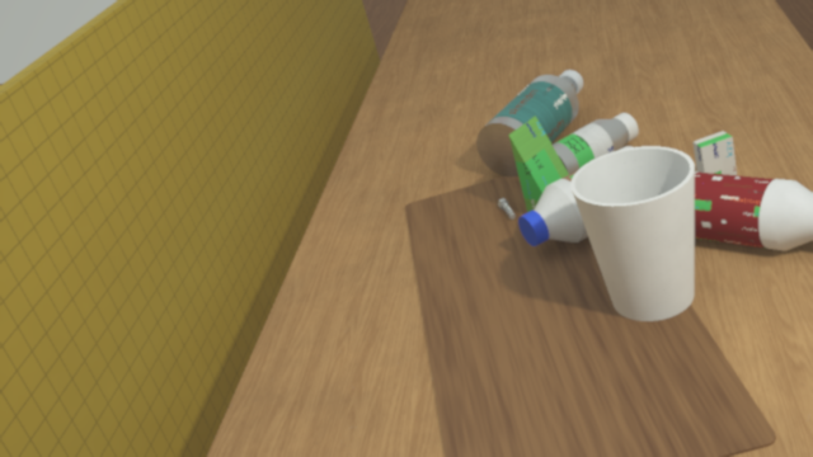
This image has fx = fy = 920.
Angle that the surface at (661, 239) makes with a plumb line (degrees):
7
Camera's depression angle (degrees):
27
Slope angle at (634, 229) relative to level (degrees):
83
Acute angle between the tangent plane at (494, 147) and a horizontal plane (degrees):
90
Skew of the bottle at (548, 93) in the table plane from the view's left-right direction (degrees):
56
